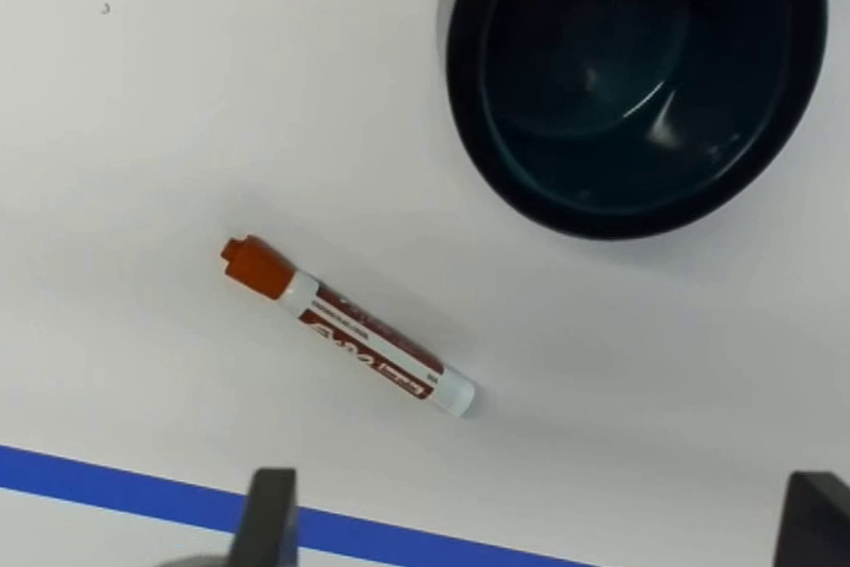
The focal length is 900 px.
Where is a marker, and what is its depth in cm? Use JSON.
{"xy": [389, 352], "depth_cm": 36.9}
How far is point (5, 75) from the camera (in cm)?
32.6
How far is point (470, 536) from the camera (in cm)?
43.4
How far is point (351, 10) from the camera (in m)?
0.316
